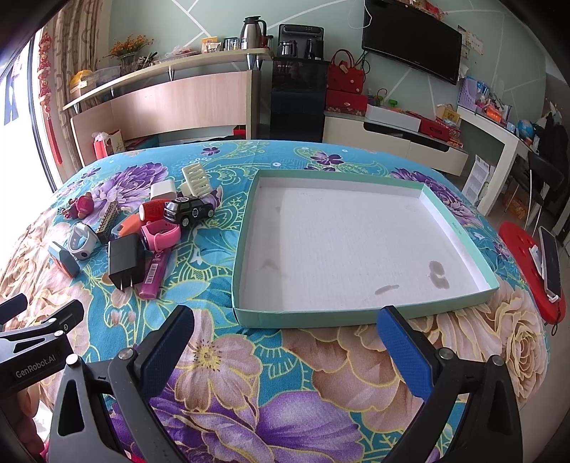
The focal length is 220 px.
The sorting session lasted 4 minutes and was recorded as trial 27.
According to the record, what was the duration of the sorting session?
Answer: 4 minutes
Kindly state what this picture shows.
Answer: The picture shows black gripper fingers at a flower-patterned table bearing a cluster of small items and an empty shallow tray.
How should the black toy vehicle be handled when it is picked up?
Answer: It should be grasped gently by the sides of its body.
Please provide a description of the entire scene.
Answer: A table covered with a colourful floral cloth holds an empty white tray with a green rim and a group of small objects beside it. Black gripper fingers extend into the view from the lower edge. Behind the table are a raised counter, a wall-mounted screen and several red items.
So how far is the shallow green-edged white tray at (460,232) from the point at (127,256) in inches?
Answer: 16.6 inches
